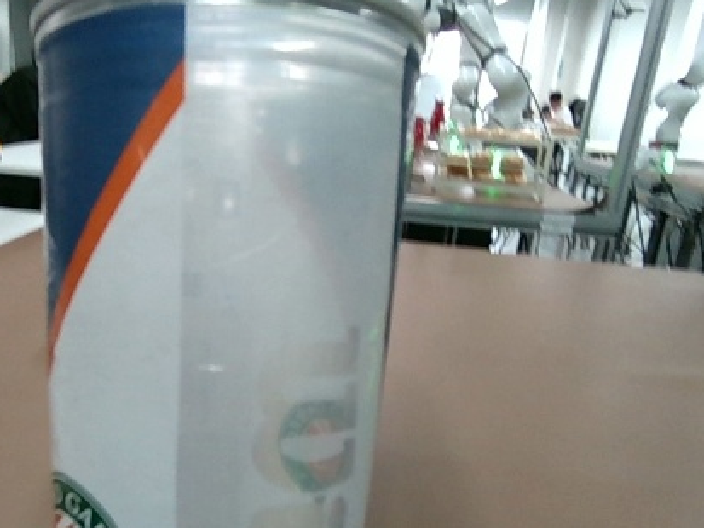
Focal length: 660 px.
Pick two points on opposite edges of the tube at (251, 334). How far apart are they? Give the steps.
Real size ≈ 5.6 cm
Edges: (48, 334), (387, 334)
Size in the image = 387 - 48 = 339 px
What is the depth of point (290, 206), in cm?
9.5
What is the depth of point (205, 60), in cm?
9.1
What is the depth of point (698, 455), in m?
0.504
